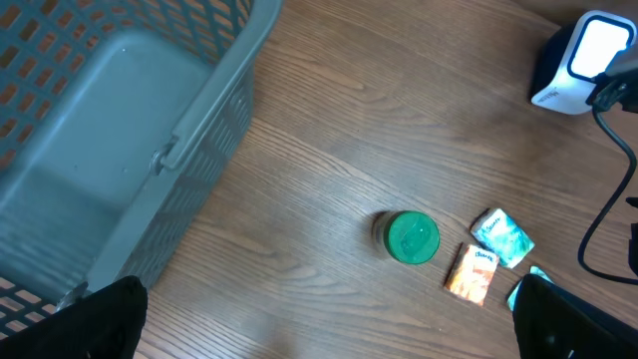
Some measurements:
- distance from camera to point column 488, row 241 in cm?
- Close to 46.5 cm.
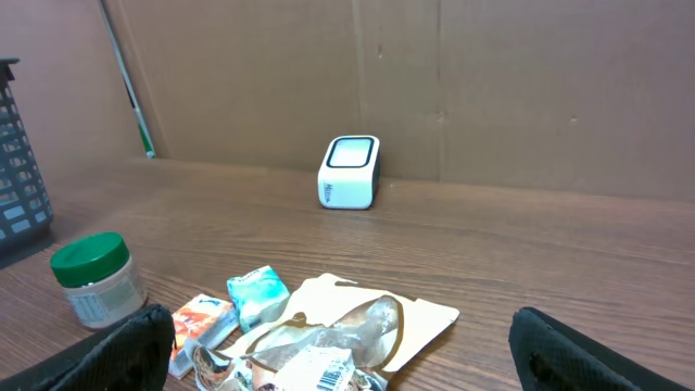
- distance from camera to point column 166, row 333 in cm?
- Close to 9.2 cm.
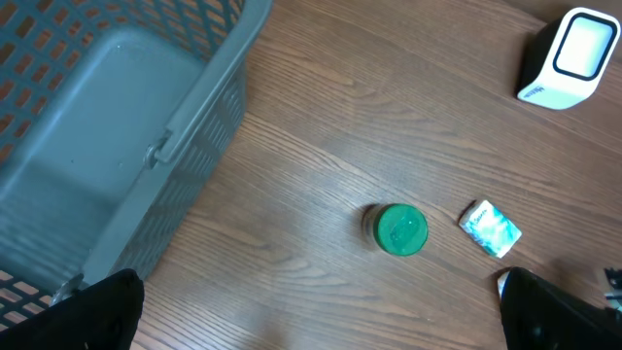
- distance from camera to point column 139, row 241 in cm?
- Close to 29.7 cm.
